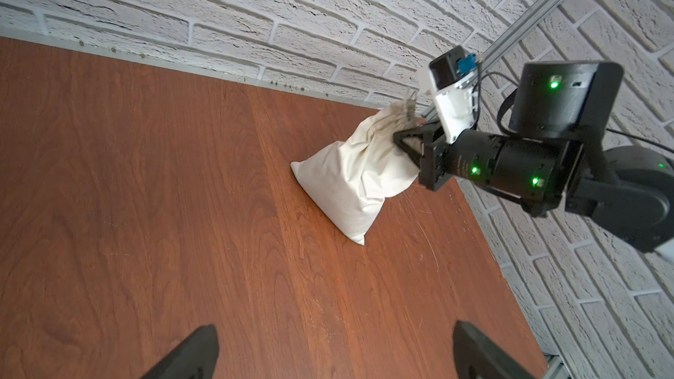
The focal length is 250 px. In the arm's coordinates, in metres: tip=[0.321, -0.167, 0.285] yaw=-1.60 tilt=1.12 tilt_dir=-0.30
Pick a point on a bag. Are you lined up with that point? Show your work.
Bag: at (358, 171)
Going straight down, the gripper lands at: (225, 357)
Gap right in the picture ~ 0.122 m
Gap up in the picture ~ 0.222 m
Picture right, in the arm's axes = (cos(yaw), sin(yaw)) = (cos(-1.60), sin(-1.60)) = (-0.029, -1.000)
Picture up, in the arm's axes = (-sin(yaw), cos(yaw)) = (1.000, -0.029)
Move = gap right * picture right + gap up * picture up = 0.122 * (-0.029, -1.000) + 0.222 * (1.000, -0.029) = (0.218, -0.128) m
New position = tip + move = (0.321, -0.167) + (0.218, -0.128) = (0.539, -0.295) m
Distance to move = sqrt(0.218**2 + (-0.128)**2) = 0.253 m
Lined up (within 0.02 m)? 0.253 >= 0.02, so no
